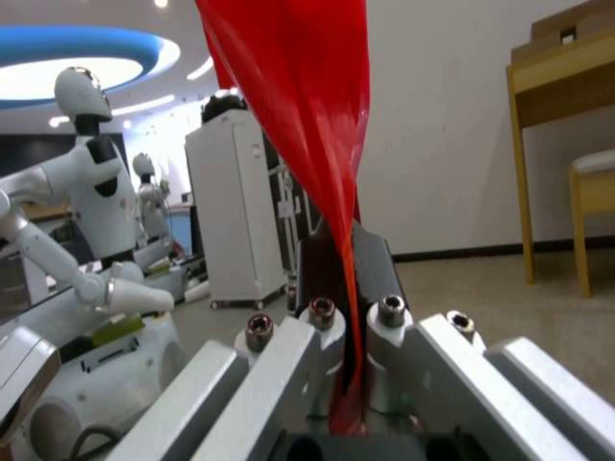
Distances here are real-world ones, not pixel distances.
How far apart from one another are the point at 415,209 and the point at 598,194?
105.8cm

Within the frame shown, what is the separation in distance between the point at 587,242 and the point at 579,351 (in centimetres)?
94.5

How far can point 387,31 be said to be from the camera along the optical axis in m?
2.126

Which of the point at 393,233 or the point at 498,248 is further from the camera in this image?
the point at 393,233

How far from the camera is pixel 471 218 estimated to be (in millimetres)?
1970

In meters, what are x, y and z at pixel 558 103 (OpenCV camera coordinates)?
(1.291, -0.493, 1.611)

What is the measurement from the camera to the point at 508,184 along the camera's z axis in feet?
6.002

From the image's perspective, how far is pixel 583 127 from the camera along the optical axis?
5.278 feet

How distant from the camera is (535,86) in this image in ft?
4.577

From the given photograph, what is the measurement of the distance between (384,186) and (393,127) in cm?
32.5

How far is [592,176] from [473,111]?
798 millimetres

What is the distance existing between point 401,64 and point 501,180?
0.844 metres

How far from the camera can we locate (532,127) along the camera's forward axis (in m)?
1.728

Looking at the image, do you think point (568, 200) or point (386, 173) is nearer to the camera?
point (568, 200)

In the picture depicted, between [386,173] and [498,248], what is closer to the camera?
[498,248]

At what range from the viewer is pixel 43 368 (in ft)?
0.621

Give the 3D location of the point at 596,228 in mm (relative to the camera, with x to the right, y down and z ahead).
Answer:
(1492, -3, 1619)

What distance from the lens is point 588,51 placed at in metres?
1.283

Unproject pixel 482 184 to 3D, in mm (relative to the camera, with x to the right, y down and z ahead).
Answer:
(1062, -209, 1912)

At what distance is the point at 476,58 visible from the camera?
1840mm

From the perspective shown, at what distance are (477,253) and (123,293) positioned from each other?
1950 mm
